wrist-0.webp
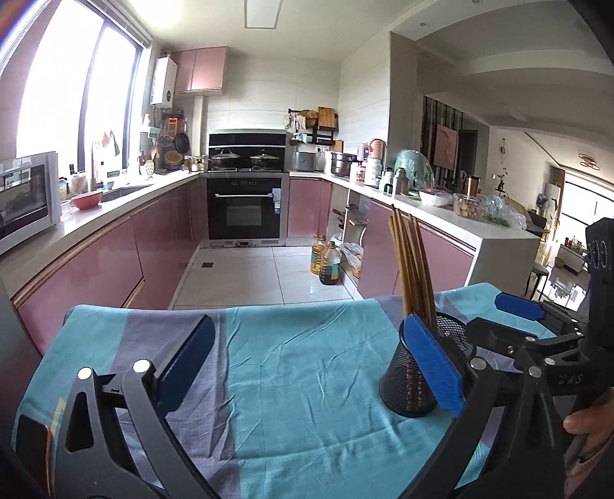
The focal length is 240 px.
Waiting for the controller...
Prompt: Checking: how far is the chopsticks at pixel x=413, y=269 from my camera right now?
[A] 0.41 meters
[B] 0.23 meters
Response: [B] 0.23 meters

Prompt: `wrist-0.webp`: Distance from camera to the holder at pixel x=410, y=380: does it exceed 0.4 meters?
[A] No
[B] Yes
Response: [A] No

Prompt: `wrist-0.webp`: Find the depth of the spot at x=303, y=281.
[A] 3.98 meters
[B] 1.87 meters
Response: [B] 1.87 meters

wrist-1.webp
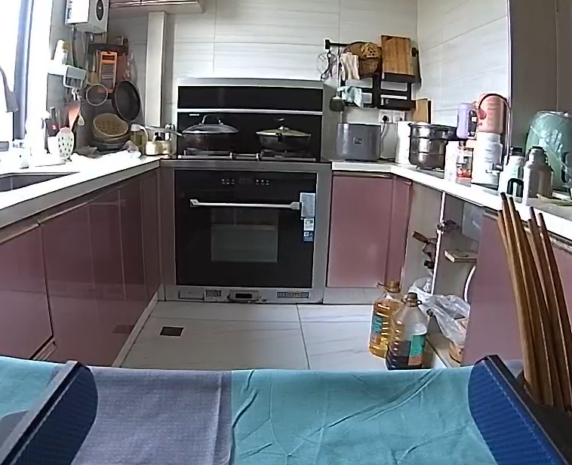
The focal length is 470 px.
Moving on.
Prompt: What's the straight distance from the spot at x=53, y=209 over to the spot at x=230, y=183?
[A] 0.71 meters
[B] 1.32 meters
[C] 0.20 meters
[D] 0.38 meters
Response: [B] 1.32 meters

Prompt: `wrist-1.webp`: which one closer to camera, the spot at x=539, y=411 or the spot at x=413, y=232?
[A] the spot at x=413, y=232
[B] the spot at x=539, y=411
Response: [B] the spot at x=539, y=411

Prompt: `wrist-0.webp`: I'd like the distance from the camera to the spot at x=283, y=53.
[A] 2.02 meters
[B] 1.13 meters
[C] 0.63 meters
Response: [A] 2.02 meters

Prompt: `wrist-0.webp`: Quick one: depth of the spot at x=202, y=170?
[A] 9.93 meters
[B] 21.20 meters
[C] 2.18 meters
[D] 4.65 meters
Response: [C] 2.18 meters

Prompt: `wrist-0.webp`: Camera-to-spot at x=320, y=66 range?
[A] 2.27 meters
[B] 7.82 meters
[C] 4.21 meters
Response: [A] 2.27 meters

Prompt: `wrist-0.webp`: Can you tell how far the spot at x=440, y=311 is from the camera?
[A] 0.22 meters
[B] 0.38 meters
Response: [B] 0.38 meters

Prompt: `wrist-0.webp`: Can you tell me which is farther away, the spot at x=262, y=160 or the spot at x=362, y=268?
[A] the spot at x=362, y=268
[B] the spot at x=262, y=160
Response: [B] the spot at x=262, y=160

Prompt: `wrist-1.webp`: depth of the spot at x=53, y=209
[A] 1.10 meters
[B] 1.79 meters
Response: [A] 1.10 meters

